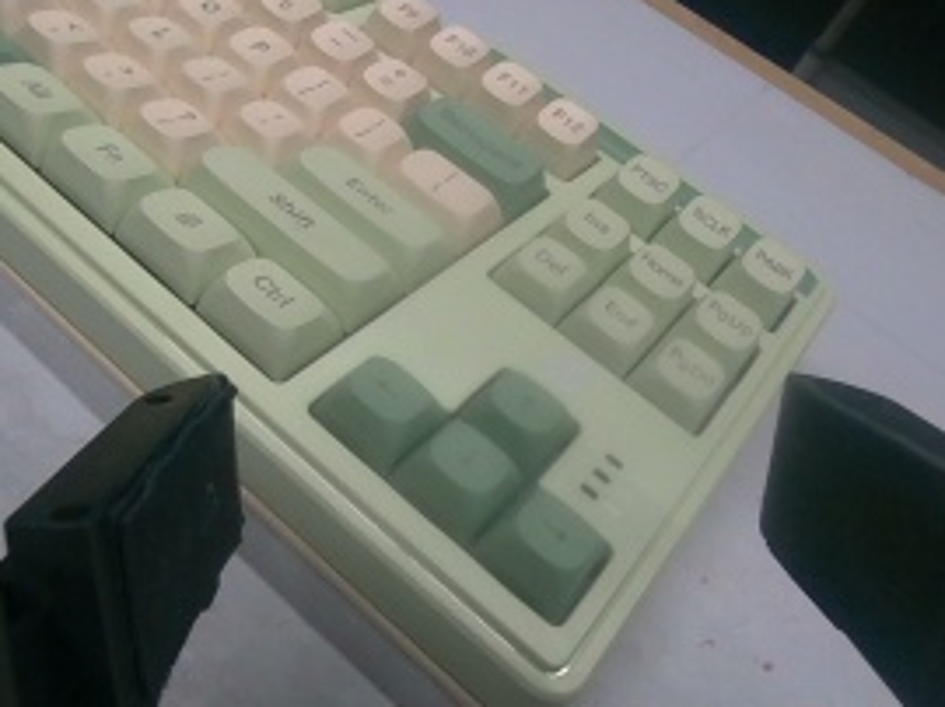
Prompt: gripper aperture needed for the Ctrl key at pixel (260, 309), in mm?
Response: Maybe 22 mm.

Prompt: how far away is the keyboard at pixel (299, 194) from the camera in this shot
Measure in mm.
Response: It's about 161 mm away.

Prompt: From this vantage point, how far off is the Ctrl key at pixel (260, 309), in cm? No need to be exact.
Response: 14 cm from the camera.

